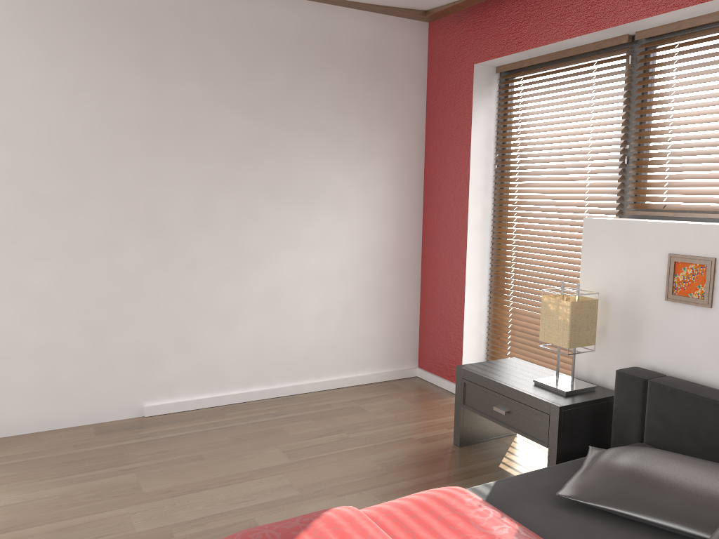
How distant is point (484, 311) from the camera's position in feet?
13.4

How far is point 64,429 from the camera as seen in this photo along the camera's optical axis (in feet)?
11.0

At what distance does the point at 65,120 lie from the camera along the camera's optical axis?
3.22 metres

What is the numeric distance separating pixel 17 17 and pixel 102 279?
1.37 meters

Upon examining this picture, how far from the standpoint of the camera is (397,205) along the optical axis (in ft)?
14.0

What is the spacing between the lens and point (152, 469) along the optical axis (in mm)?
2907

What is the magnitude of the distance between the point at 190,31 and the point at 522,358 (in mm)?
2718

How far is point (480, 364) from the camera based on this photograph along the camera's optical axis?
128 inches

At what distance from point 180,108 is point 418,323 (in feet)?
7.06

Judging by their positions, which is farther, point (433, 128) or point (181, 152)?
point (433, 128)

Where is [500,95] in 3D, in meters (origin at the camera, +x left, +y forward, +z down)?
(-0.88, 3.89, -1.09)

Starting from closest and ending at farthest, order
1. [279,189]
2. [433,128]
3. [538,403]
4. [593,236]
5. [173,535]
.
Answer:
[173,535] → [538,403] → [593,236] → [279,189] → [433,128]

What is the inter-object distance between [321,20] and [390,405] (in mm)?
2415

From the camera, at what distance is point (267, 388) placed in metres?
3.94

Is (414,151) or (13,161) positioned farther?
(414,151)

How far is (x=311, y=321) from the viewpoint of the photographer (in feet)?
13.3

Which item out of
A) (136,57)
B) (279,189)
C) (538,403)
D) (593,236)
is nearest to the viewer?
(538,403)

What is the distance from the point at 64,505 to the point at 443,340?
8.16 feet

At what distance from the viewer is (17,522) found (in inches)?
95.3

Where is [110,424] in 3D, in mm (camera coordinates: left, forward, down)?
(1382, 3456, 859)

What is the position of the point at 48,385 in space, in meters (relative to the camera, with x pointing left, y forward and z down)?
(1.66, 3.33, 0.62)

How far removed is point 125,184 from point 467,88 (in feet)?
6.96

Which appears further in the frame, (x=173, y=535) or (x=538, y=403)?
(x=538, y=403)
